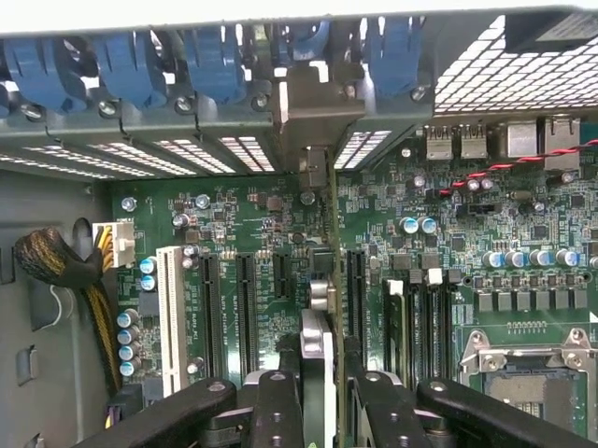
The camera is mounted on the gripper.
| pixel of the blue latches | (215, 64) |
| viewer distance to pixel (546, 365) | 0.204 m |
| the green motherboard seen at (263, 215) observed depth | 0.206 m |
